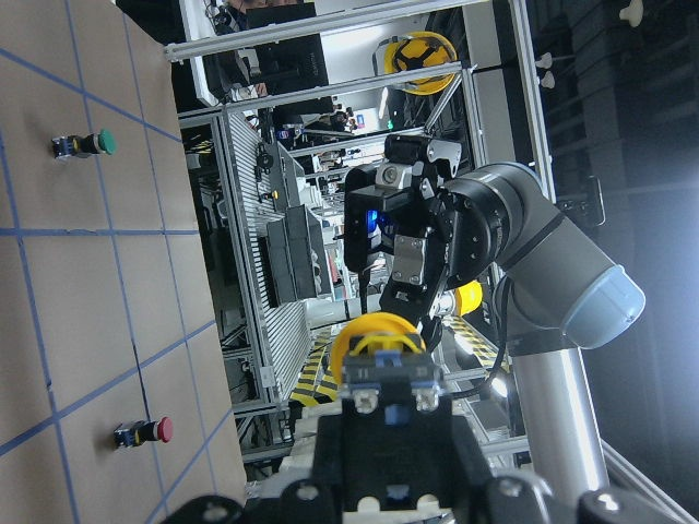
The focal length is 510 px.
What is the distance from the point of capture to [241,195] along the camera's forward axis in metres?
1.927

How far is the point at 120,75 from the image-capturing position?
1010mm

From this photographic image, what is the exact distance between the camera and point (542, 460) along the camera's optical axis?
1.778ft

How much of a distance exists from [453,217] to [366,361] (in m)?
0.189

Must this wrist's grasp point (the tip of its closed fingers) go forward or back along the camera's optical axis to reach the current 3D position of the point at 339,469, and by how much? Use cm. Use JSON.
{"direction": "back", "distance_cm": 3.5}

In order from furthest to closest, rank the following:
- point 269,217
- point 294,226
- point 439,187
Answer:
point 269,217, point 294,226, point 439,187

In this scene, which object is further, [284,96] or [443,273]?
[284,96]

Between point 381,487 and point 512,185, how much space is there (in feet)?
1.184

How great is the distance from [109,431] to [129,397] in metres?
0.079

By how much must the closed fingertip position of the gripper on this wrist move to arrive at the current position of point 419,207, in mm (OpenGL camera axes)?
(25, 89, -125)

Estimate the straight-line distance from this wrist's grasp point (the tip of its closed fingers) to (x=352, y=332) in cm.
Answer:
4.8

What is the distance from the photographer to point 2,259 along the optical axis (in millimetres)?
596

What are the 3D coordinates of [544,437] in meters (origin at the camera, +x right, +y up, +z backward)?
(0.204, -0.185, -0.540)

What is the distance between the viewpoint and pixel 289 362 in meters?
2.344

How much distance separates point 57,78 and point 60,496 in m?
0.605

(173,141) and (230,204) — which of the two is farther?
(230,204)

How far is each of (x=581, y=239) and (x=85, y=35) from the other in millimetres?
894

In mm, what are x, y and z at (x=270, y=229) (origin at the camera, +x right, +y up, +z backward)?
(-348, 145, -2141)

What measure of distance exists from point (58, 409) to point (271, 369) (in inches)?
53.14

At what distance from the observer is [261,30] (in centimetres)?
122.9

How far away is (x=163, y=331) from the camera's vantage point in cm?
100.8

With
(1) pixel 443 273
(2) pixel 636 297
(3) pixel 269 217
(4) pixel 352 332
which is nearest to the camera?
(4) pixel 352 332

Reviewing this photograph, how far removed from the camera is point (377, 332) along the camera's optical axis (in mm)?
182

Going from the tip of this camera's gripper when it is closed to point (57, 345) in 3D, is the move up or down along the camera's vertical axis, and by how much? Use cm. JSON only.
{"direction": "down", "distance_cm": 5.1}

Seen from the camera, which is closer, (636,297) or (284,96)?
(636,297)

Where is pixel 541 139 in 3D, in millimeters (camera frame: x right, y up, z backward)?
(497, 330, -1337)

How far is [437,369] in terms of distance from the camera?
149 millimetres
